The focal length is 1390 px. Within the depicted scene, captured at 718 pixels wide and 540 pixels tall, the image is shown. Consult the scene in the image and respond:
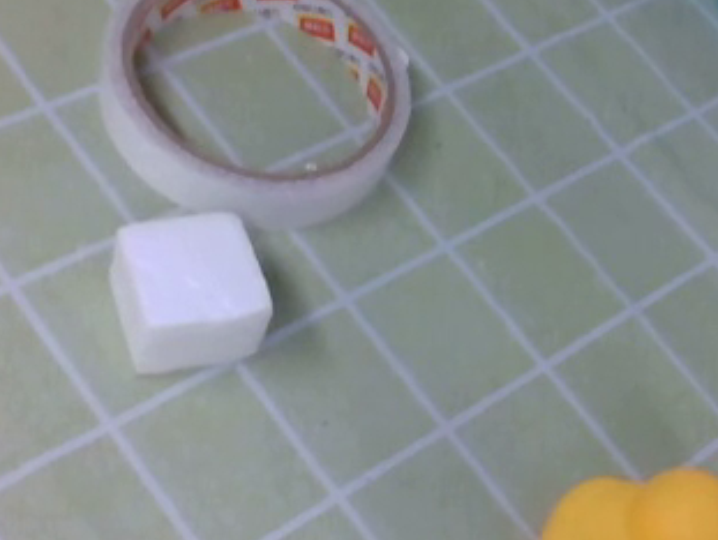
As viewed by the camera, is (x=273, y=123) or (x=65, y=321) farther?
(x=273, y=123)

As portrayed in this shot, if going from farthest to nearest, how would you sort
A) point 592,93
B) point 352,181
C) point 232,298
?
1. point 592,93
2. point 352,181
3. point 232,298

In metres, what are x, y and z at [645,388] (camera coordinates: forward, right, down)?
(0.425, 0.088, 0.037)

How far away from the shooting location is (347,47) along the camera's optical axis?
0.456m

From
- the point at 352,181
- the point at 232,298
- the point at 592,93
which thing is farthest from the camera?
the point at 592,93

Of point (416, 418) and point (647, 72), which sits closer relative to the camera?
point (416, 418)

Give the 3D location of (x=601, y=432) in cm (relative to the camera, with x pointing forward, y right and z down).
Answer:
(41.2, 7.2, 4.9)

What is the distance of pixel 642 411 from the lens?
0.420 meters

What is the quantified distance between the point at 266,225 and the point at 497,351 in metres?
0.079

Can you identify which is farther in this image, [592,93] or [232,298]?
[592,93]

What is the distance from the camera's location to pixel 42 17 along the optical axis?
438 mm

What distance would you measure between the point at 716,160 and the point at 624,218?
0.167ft

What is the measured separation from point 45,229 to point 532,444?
0.498 ft

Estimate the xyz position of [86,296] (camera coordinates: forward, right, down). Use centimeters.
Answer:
(39.0, -7.5, 0.7)

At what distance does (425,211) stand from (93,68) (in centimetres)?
11.1

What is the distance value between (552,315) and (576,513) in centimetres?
7.7

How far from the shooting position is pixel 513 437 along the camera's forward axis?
0.402 m

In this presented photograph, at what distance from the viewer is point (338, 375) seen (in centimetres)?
39.7

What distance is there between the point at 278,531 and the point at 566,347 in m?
0.112

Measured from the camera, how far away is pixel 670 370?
431 millimetres

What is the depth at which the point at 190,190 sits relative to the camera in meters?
0.406

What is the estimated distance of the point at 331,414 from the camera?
39.0cm

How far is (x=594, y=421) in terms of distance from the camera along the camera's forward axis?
0.413 metres
